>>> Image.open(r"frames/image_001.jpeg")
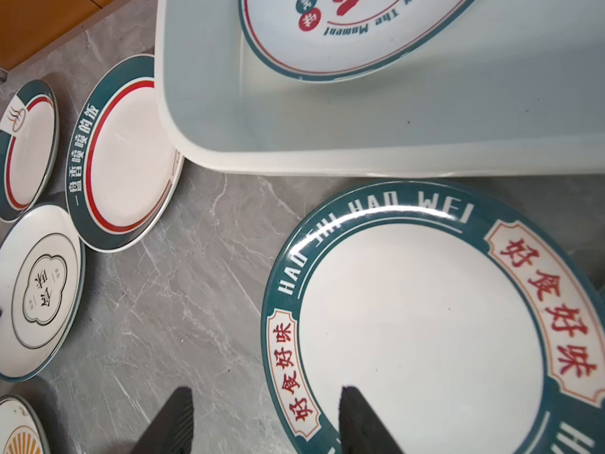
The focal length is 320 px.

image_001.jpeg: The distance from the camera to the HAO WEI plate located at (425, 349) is 20 cm.
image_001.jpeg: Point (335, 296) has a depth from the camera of 23 cm.
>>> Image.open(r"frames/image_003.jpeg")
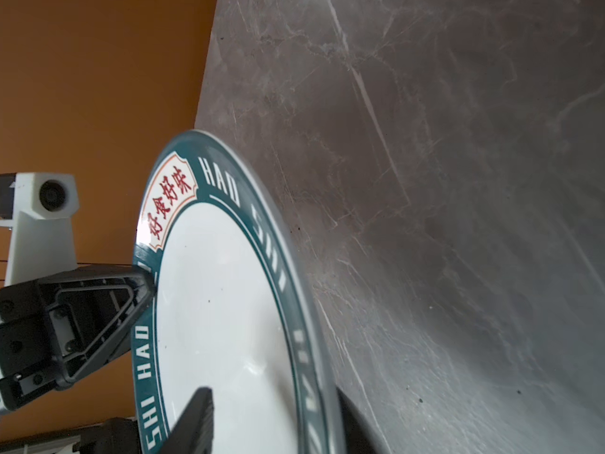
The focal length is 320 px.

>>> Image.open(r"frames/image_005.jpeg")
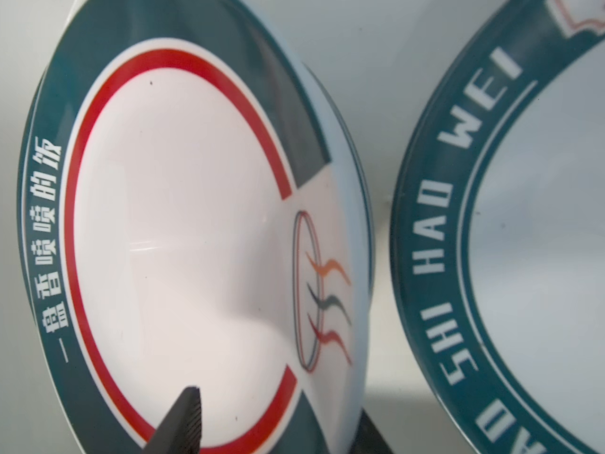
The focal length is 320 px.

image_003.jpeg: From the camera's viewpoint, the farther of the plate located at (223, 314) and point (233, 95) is point (233, 95).
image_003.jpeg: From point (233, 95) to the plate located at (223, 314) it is 41 cm.
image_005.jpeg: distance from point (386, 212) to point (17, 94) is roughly 23 cm
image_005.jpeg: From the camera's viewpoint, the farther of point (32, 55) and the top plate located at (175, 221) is point (32, 55).
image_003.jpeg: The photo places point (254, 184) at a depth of 8 cm.
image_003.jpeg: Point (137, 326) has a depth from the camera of 19 cm.
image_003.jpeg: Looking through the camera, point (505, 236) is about 19 cm away.
